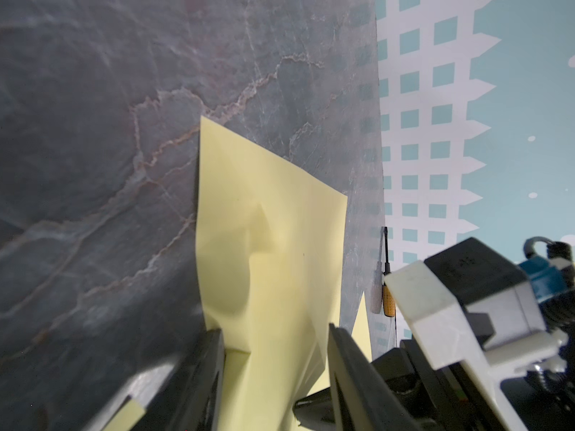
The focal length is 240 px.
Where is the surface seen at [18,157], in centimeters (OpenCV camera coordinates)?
(-5.6, -1.1, 4.6)

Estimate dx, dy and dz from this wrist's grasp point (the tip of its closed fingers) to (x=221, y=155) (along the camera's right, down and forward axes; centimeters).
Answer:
(-2.1, -7.1, 0.1)

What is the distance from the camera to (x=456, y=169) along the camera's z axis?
0.474 m

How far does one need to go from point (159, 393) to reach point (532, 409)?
19.2 cm

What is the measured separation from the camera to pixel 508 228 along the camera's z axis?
48.0cm

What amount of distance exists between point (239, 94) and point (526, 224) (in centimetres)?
57.7

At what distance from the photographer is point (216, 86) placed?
0.093 metres

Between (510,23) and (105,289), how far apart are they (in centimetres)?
55.4

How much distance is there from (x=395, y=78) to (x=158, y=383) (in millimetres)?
531

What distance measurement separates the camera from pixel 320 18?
0.592 feet

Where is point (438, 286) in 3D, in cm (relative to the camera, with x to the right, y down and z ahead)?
(6.5, 2.9, 11.0)

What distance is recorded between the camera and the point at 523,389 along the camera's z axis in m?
0.151

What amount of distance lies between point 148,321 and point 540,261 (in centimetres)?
15.9

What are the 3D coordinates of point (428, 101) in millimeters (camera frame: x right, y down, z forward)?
(250, -192, 447)

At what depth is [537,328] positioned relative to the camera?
10.5cm

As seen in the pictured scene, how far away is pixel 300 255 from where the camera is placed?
16.5cm

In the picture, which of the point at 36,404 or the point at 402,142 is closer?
the point at 36,404

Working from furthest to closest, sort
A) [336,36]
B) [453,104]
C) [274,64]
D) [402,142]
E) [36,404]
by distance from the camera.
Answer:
[402,142] → [453,104] → [336,36] → [274,64] → [36,404]

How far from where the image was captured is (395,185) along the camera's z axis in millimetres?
535

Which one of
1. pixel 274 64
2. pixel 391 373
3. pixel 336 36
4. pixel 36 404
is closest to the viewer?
pixel 36 404

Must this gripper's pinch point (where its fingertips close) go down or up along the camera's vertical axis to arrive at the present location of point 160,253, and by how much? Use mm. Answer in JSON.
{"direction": "up", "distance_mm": 37}

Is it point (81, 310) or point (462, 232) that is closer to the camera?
point (81, 310)

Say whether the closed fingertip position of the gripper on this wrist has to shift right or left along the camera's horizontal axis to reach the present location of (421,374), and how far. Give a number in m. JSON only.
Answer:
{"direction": "right", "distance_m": 0.088}

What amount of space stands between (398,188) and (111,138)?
0.553 metres

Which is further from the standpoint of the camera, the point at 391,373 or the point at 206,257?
the point at 391,373

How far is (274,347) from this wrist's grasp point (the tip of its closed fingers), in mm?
47

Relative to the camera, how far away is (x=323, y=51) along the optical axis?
7.46 inches
